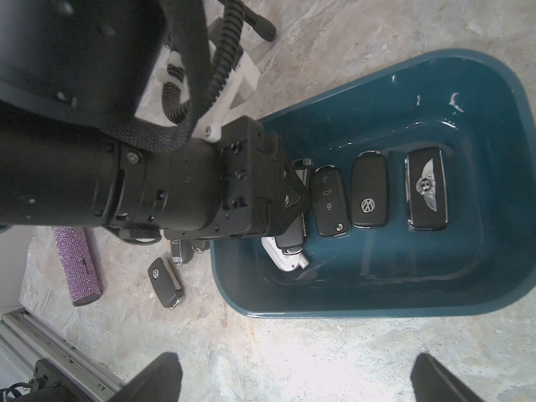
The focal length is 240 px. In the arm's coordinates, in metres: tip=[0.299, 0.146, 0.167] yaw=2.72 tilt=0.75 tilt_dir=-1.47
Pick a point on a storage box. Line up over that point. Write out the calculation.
Storage box: pixel (534, 183)
Going straight down, the gripper lands at: (348, 316)
Gap right in the image ≈ 0.108 m
Gap up in the image ≈ 0.078 m
Image right, in the arm's axes = (cos(yaw), sin(yaw)) = (cos(2.72), sin(2.72)) = (-0.912, 0.409)
Image up, in the arm's axes = (-sin(yaw), cos(yaw)) = (-0.409, -0.912)
Move = gap right × image right + gap up × image up = 0.108 × (-0.912, 0.409) + 0.078 × (-0.409, -0.912) = (-0.130, -0.027) m
Goal = tip + move = (0.299, 0.146) + (-0.130, -0.027) = (0.169, 0.119) m
Distance to move = √((-0.130)² + (-0.027)²) = 0.133 m
Lined up before the move (within 0.02 m)? 0.133 ≥ 0.02, so no
